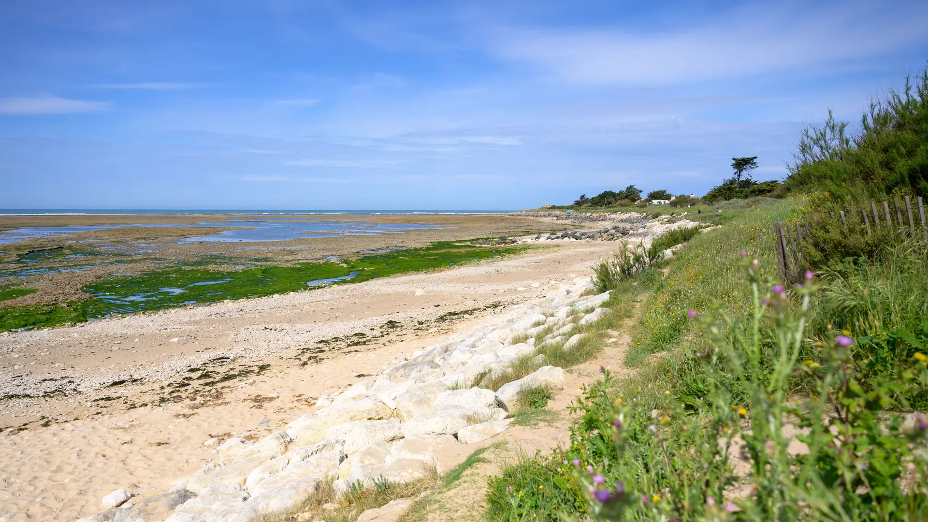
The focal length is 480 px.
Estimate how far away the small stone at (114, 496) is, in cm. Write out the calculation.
Edges: (103, 506), (128, 491)
Actual size ≈ 33.4 cm
Size in pixels = √((128 - 103)² + (506 - 491)²) = 29 px
Distance = focal length × actual size / size in pixels = 480 × 33.4 / 29 = 552.8 cm
